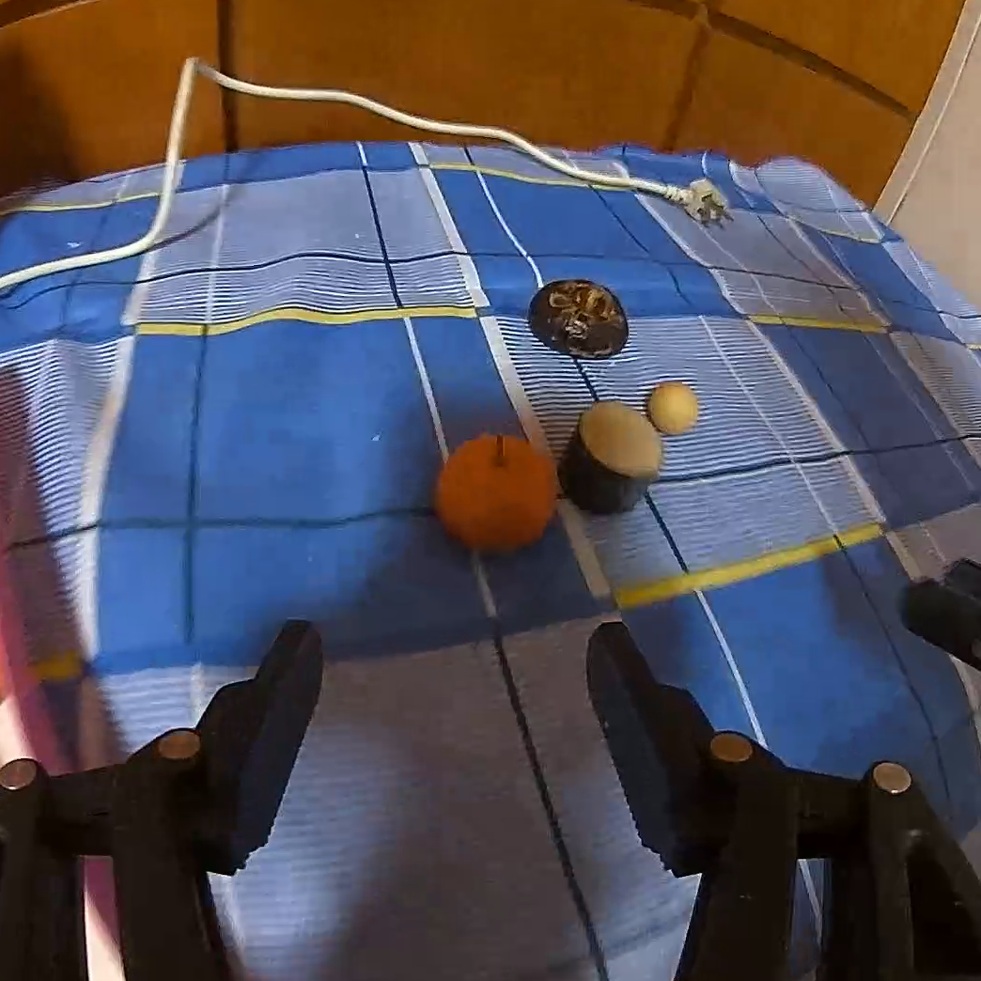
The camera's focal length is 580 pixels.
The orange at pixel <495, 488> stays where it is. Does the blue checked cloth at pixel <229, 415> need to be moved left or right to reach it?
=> right
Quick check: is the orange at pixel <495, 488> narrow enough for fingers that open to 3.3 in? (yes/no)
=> Yes
